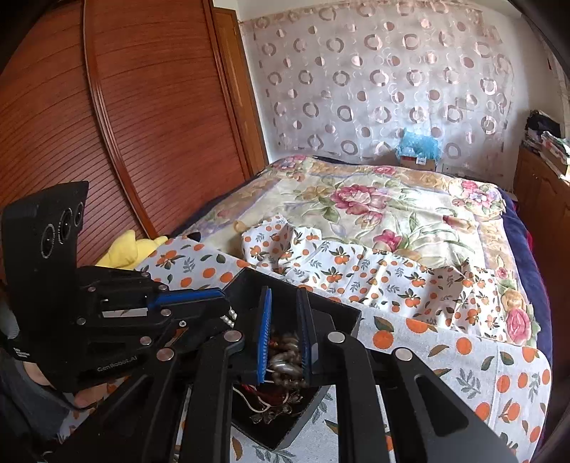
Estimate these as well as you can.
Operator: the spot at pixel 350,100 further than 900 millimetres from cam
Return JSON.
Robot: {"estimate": true}
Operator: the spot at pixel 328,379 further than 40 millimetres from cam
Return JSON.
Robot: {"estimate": true}
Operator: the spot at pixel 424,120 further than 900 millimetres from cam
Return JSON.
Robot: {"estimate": true}
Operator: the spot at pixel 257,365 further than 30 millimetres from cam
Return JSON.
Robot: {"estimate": true}
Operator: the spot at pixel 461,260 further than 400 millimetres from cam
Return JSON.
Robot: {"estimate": true}
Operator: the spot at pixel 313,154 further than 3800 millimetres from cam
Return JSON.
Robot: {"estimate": false}
